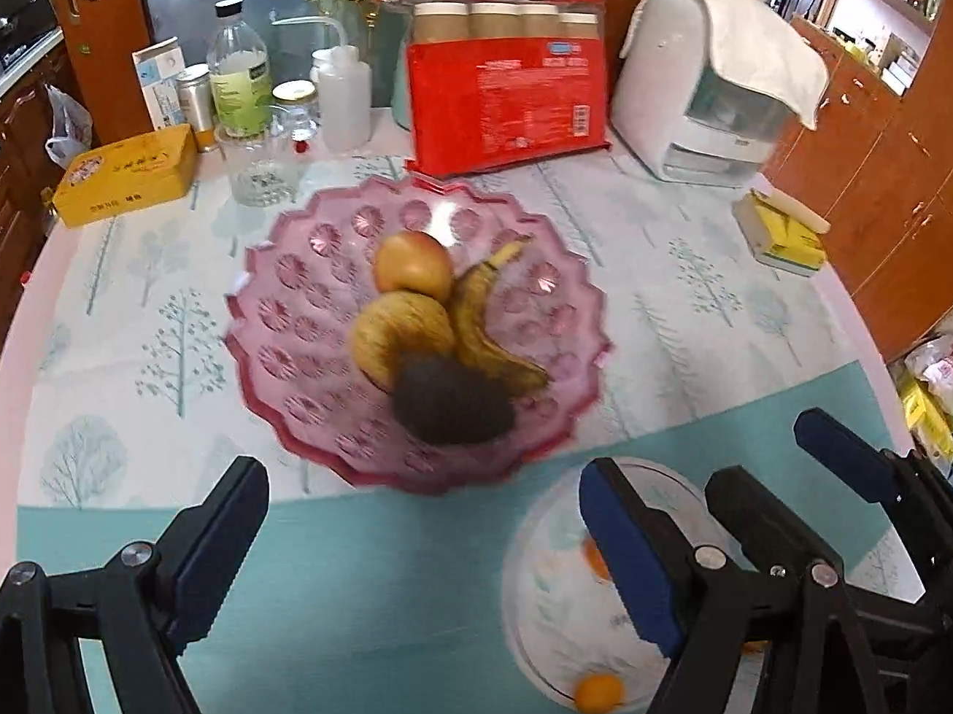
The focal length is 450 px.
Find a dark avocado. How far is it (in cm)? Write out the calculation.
Position in the image: (451, 401)
Opposite edges: (390, 397), (512, 405)
Size in pixels = √((512 - 390)² + (405 - 397)²) = 122 px
Real size ≈ 7.7 cm
Distance = focal length × real size / size in pixels = 450 × 7.7 / 122 = 28.4 cm
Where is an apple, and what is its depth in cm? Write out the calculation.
Position in the image: (414, 268)
Opposite edges: (372, 258), (453, 270)
Size in pixels = √((453 - 372)² + (270 - 258)²) = 82 px
Real size ≈ 6.3 cm
Distance = focal length × real size / size in pixels = 450 × 6.3 / 82 = 34.6 cm
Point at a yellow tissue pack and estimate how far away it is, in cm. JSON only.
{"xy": [783, 233], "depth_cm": 44.1}
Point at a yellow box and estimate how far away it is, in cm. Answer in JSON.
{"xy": [130, 179], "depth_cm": 41.4}
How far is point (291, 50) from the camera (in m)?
0.496
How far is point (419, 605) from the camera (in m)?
0.265
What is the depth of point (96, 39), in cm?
37.8
